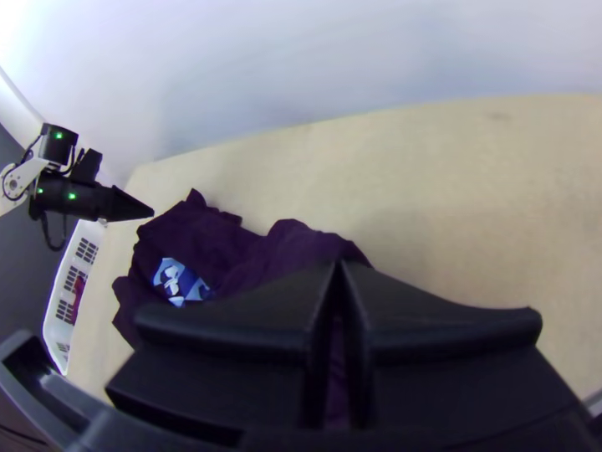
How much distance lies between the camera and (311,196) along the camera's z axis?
376 millimetres

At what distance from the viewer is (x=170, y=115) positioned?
631mm

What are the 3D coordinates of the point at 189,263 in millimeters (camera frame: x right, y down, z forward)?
(-145, 50, 352)

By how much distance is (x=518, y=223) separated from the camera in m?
0.227

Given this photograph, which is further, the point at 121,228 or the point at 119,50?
the point at 121,228

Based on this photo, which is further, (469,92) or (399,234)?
(469,92)

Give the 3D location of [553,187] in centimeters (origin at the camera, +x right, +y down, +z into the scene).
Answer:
(26.8, -3.2, 21.7)

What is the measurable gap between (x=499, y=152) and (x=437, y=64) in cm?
19.7

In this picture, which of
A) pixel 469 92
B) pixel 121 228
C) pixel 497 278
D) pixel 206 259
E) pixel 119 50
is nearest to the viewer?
pixel 497 278

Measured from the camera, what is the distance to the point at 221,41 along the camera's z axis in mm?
424

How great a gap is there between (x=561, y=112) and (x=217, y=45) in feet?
1.864

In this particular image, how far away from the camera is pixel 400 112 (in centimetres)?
37.3

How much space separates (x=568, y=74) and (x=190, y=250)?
0.654 meters

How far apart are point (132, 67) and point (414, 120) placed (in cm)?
60.8

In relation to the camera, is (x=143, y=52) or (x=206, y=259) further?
(x=143, y=52)

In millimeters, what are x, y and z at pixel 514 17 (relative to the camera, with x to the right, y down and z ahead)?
(297, -293, 240)

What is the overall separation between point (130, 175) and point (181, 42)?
26.88 inches

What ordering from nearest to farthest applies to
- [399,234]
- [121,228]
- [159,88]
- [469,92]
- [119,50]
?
1. [399,234]
2. [469,92]
3. [119,50]
4. [159,88]
5. [121,228]

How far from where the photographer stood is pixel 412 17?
309 mm

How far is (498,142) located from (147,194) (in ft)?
2.333

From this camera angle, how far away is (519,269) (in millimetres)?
210

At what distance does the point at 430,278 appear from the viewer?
0.255m

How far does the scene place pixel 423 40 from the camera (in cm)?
33.6
